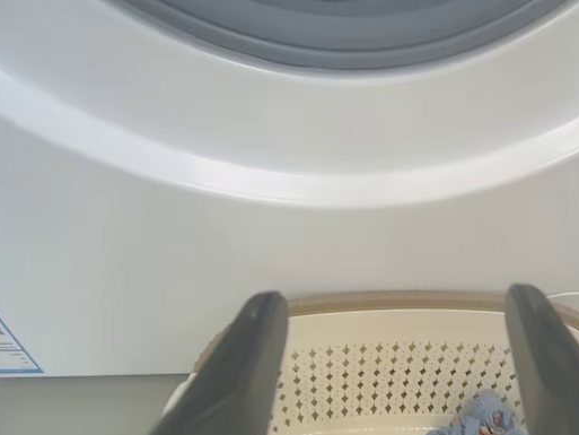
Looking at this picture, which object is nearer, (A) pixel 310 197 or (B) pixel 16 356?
(A) pixel 310 197

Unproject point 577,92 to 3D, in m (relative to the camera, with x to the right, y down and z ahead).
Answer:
(0.156, -0.069, 0.279)

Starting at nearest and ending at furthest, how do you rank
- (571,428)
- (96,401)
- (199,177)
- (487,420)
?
(571,428) → (199,177) → (487,420) → (96,401)

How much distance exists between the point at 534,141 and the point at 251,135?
0.16 metres

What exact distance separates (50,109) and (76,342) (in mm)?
202

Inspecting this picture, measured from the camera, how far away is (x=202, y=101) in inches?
12.07

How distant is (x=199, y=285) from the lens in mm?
387

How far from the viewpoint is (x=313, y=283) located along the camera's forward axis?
0.38 meters

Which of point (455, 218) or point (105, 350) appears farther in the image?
point (105, 350)

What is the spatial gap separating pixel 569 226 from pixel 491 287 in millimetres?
75

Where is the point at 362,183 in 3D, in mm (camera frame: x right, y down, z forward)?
(44, -20, 328)

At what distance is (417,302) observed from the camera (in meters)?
0.38

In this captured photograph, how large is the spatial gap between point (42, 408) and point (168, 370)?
4.32 inches

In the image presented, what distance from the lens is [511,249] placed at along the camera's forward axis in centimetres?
34.7

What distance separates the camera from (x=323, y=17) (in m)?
0.27

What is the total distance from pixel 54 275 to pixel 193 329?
0.10 metres

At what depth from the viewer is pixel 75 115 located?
1.020 feet

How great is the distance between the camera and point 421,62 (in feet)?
0.93

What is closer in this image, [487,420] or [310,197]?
[310,197]

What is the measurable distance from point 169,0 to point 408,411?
0.35 m

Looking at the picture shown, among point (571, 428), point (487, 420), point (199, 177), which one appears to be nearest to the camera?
point (571, 428)

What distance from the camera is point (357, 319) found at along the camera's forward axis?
0.39m

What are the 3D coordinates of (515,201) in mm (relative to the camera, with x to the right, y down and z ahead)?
(136, -10, 316)
